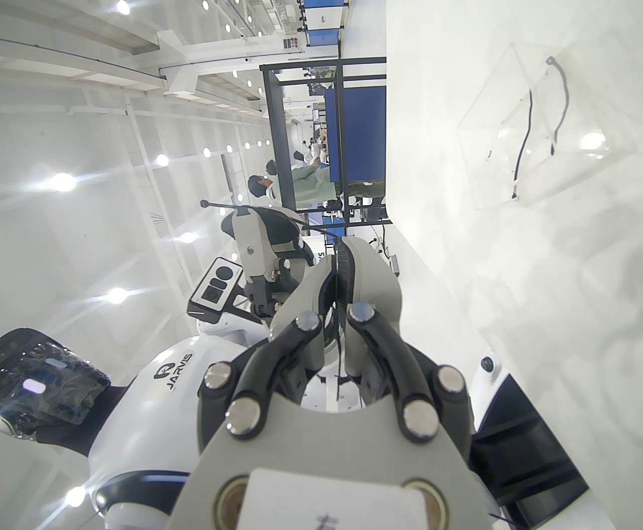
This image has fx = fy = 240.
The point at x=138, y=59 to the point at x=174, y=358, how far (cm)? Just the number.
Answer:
573.5
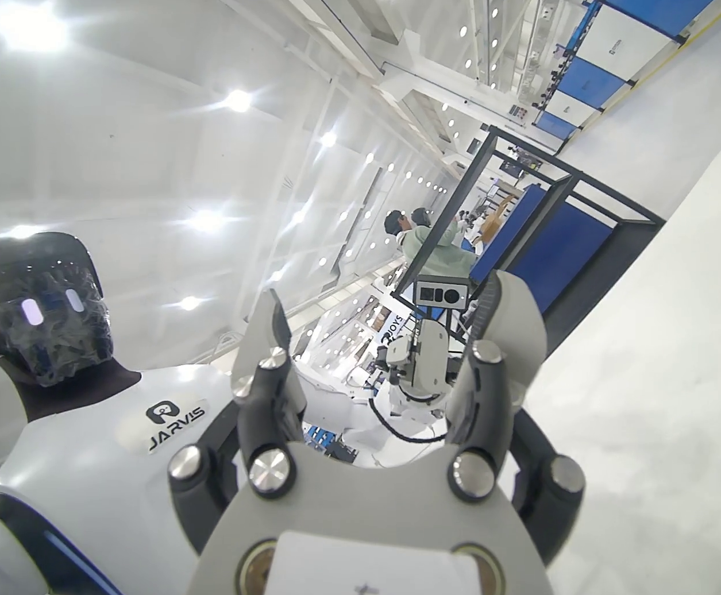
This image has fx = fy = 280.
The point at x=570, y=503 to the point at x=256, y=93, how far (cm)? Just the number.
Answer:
419.8
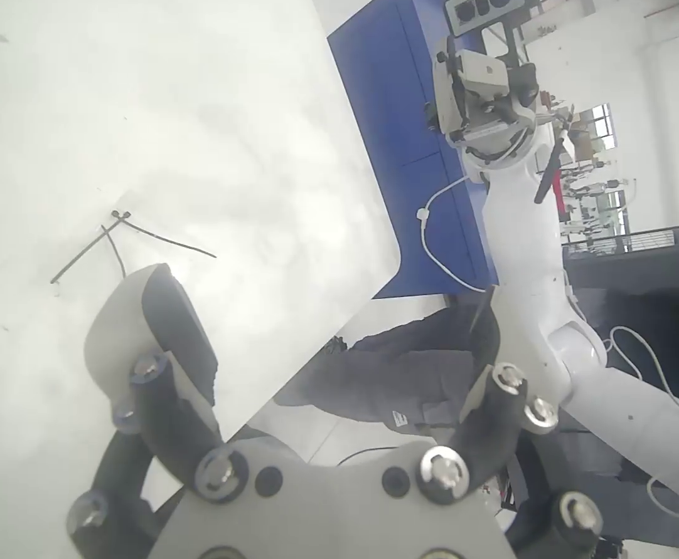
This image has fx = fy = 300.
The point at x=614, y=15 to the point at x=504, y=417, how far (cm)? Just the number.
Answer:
659.7
